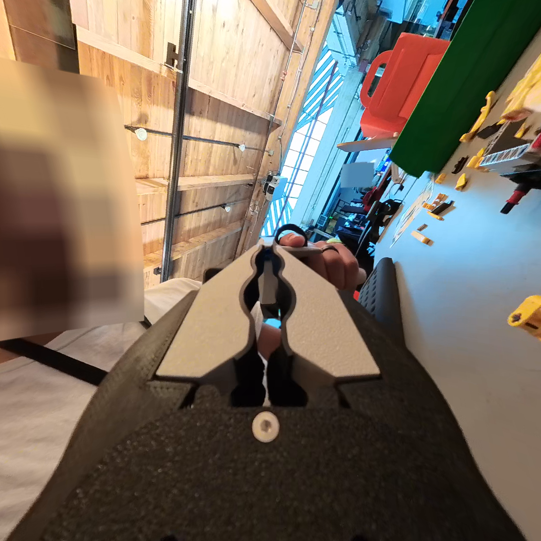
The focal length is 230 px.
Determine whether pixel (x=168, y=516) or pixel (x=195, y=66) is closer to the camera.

That's pixel (x=168, y=516).

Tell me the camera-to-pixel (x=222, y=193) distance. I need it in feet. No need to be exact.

About 16ft from the camera.

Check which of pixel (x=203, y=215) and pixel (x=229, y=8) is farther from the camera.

That's pixel (x=203, y=215).

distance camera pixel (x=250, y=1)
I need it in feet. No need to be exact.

Roughly 10ft.

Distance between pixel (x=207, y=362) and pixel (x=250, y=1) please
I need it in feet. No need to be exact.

16ft

